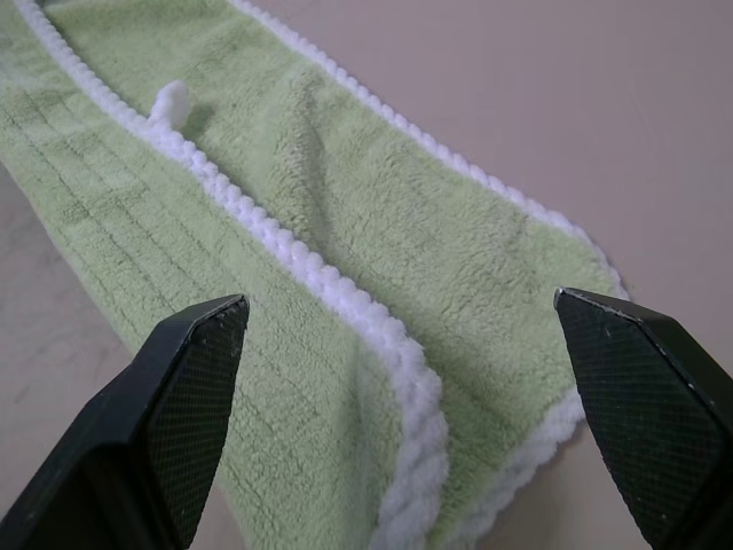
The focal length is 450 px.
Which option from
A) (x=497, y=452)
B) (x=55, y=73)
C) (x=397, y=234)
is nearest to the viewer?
(x=497, y=452)

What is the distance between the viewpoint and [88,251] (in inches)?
7.26

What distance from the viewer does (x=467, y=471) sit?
12.7 centimetres

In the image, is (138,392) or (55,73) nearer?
(138,392)

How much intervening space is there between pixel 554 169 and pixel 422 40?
0.361 feet

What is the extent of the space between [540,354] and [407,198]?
0.077m

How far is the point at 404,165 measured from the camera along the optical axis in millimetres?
189

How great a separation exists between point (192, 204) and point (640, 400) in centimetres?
16.8

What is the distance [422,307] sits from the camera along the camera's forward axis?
0.504 ft

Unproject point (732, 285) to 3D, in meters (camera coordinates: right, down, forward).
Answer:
(0.124, 0.004, 0.150)

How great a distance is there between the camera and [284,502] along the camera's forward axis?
121 millimetres

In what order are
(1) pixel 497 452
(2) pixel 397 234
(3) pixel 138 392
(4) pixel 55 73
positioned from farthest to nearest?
(4) pixel 55 73 > (2) pixel 397 234 > (1) pixel 497 452 > (3) pixel 138 392

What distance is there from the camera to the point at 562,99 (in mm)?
206

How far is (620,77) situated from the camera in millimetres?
210

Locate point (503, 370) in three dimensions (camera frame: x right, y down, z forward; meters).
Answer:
(0.044, 0.030, 0.140)

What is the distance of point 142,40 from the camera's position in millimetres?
258

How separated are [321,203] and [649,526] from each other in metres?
0.145

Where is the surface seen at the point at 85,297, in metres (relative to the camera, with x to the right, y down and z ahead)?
(-0.109, 0.009, 0.178)

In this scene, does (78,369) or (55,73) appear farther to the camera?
(55,73)

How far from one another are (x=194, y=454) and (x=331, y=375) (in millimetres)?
69

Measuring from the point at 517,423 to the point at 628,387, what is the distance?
63 millimetres

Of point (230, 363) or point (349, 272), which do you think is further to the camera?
point (349, 272)

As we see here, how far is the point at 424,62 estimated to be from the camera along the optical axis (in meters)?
0.230
